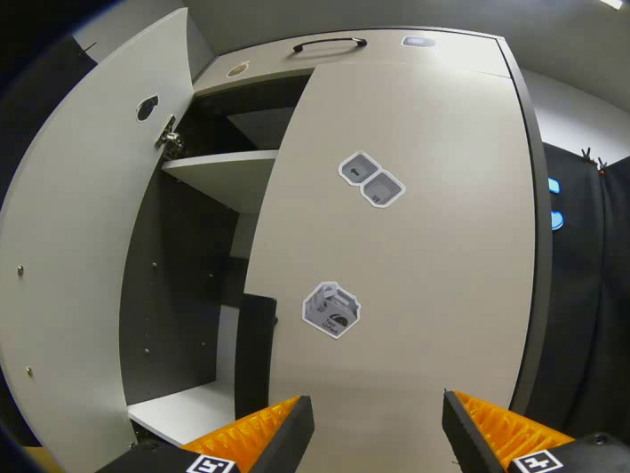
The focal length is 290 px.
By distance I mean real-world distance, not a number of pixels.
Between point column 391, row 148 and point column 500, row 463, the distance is 0.26 meters.
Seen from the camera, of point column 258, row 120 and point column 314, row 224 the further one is point column 258, row 120.
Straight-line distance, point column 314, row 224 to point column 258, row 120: 0.38 meters.
